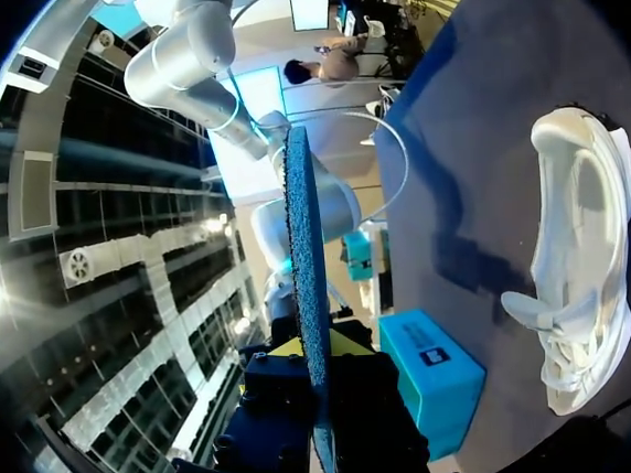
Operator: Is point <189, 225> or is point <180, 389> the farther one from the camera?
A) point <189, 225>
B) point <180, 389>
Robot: A
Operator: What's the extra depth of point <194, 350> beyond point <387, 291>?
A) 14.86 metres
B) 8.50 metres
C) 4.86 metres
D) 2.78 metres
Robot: D
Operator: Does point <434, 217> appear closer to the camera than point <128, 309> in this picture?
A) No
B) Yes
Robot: B
